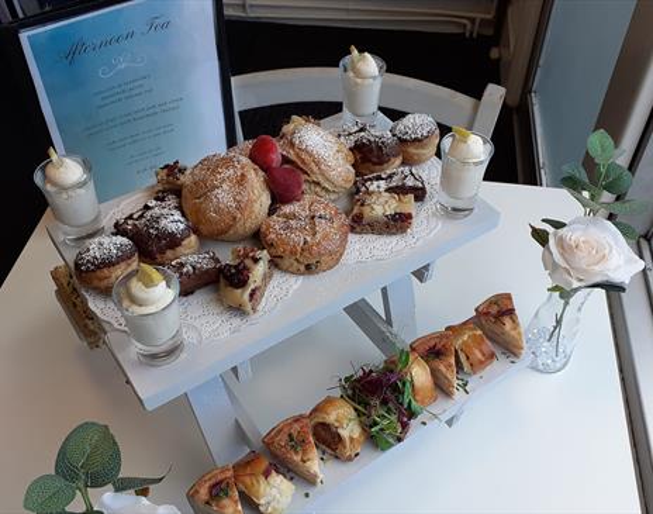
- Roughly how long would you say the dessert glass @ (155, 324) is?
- Roughly 74 mm at its longest.
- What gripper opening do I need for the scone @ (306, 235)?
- Looks like 71 mm.
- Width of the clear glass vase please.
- Probably around 46 mm.
